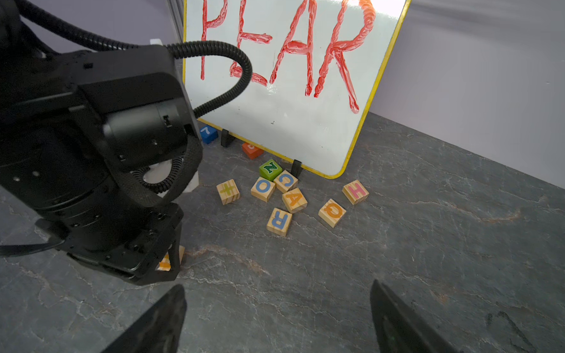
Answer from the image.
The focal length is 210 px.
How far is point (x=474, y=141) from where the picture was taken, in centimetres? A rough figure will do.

Relative to the camera, point (x=474, y=141) sits at a depth of 44 centimetres.

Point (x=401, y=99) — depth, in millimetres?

Point (x=401, y=99) has a depth from the camera of 466 millimetres.

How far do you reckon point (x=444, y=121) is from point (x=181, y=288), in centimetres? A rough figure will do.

The direct distance between point (x=444, y=121) and point (x=181, y=288) works out to 54 centimetres.

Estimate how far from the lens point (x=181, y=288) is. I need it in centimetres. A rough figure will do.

The camera sees point (x=181, y=288) at a depth of 10 centimetres.

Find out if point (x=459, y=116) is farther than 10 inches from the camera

Yep

